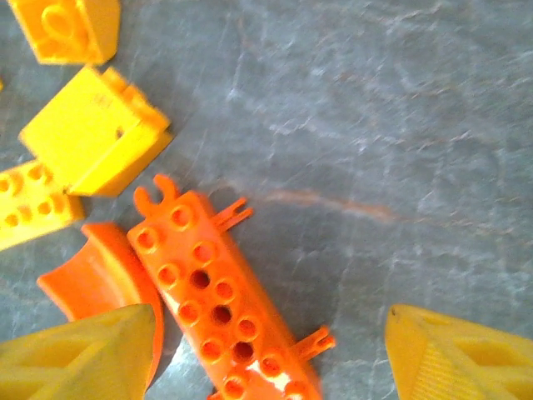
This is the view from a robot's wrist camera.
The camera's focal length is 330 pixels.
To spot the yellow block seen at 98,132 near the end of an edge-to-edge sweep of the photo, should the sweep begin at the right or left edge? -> right
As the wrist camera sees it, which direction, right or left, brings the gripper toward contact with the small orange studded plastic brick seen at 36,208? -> left
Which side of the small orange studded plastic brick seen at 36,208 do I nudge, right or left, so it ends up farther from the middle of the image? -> right
